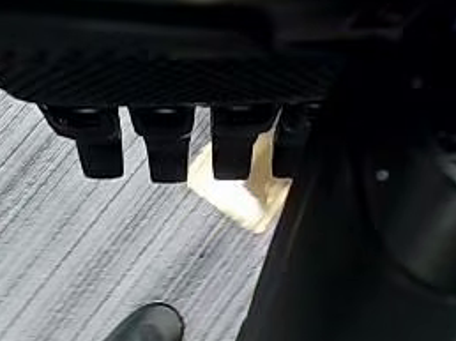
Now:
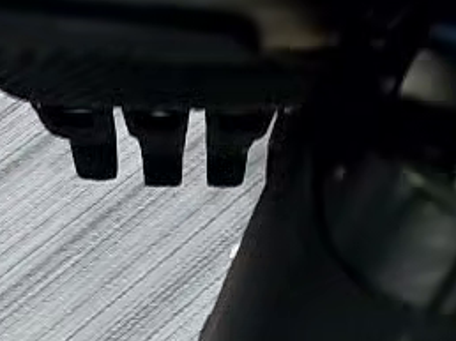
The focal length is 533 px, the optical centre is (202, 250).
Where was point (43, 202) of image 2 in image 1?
out of view
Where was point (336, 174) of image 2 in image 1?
on the gripper
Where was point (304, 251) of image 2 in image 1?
on the gripper
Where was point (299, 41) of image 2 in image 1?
on the gripper
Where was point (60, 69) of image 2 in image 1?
on the gripper
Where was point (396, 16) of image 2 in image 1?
on the gripper
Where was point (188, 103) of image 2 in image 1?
on the gripper
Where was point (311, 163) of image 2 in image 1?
on the gripper
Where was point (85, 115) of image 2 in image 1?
on the gripper
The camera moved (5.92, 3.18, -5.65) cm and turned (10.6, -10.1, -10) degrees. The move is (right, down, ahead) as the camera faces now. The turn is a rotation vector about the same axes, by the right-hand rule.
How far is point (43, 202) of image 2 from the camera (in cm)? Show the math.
Match in image 1: out of view, so can't triangulate
Depth by eye ≈ 68.7 cm
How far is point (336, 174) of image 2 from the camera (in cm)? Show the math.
Match in image 1: it moves with the camera, so can't triangulate
Depth by eye ≈ 5.5 cm
